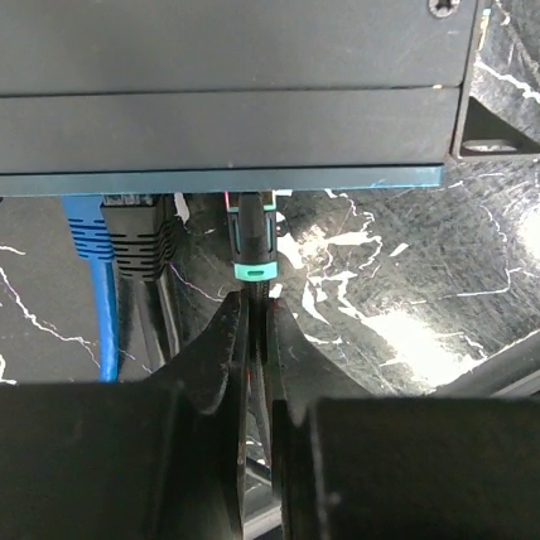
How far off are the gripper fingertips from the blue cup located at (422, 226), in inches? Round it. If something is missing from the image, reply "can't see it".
can't see it

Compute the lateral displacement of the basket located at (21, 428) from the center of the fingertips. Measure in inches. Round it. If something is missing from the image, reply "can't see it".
can't see it

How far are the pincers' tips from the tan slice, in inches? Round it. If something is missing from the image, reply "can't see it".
can't see it

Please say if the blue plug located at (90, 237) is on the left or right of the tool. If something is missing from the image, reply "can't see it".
Left for the blue plug located at (90, 237).

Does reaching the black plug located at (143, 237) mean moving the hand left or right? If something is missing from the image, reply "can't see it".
From what I can see, left.

